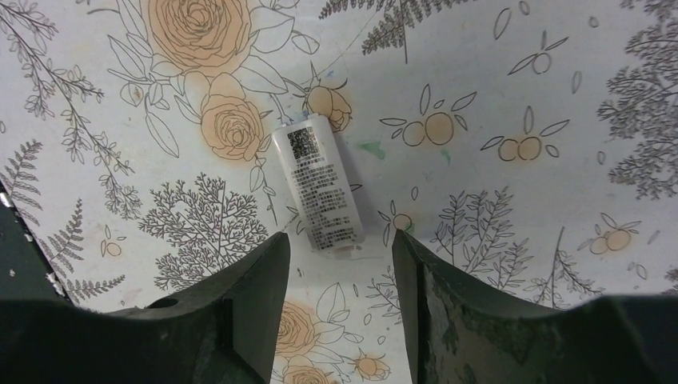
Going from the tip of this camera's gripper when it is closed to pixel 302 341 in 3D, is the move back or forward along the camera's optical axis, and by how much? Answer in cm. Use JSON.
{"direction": "forward", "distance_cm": 3.4}

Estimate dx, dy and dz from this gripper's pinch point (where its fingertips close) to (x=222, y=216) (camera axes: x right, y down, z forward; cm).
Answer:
(-5.3, -0.9, 0.7)

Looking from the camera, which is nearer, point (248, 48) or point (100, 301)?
point (248, 48)

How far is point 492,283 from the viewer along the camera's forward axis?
0.161 metres

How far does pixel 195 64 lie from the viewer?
0.429 feet

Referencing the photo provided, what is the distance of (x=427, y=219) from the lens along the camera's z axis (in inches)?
5.92

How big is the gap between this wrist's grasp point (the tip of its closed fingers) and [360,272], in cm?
2.5

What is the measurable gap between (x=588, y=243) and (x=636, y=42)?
81 mm

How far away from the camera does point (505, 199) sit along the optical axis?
144 mm

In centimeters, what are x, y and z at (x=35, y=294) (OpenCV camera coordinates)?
(-16.3, 5.2, 18.2)

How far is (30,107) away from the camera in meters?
0.142

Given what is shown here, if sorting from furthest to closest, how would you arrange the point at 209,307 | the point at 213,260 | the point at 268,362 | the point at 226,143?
1. the point at 213,260
2. the point at 226,143
3. the point at 268,362
4. the point at 209,307

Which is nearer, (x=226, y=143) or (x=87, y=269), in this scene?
(x=226, y=143)

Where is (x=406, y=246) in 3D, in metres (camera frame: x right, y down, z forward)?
(0.022, 0.017, 0.119)

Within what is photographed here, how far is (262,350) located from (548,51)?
0.452ft

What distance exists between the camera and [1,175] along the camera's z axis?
15.5 centimetres

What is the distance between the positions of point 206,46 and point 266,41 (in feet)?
0.075

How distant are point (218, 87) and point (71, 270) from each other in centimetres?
12.7

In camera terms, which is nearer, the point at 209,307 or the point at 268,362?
the point at 209,307

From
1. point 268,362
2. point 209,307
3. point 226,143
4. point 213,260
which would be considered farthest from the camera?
point 213,260

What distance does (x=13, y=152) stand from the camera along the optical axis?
15.0 centimetres

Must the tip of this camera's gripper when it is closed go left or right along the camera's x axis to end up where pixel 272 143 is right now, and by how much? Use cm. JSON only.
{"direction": "left", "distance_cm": 2.8}

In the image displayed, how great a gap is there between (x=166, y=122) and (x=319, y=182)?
6.7cm

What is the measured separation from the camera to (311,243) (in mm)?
157

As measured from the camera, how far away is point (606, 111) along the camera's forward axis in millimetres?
128

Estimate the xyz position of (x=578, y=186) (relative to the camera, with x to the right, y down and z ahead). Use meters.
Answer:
(0.096, -0.004, 0.140)

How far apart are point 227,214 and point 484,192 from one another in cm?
11.2
